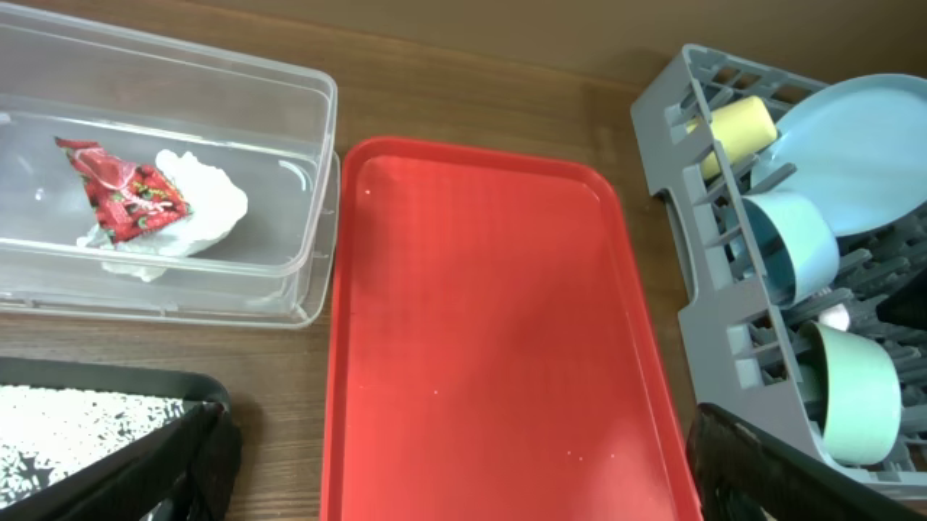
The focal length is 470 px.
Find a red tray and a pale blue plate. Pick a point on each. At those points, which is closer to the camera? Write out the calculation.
Red tray: at (500, 417), depth ≈ 38.3 cm
Pale blue plate: at (850, 142), depth ≈ 52.0 cm
Compare the depths: 38.3 < 52.0
Closer: red tray
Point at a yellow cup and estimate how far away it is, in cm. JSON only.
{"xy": [745, 132], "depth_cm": 50.4}
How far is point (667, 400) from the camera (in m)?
0.418
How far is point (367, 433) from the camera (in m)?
0.349
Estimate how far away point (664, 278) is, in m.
0.508
